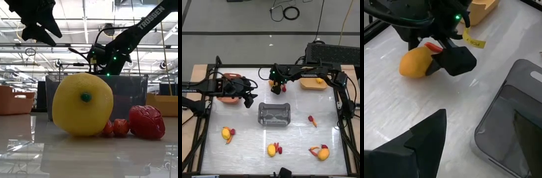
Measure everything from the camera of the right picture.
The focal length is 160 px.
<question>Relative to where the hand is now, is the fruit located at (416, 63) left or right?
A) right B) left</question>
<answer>B</answer>
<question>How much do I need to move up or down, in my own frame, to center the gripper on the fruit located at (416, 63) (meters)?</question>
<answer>0.001 m up</answer>
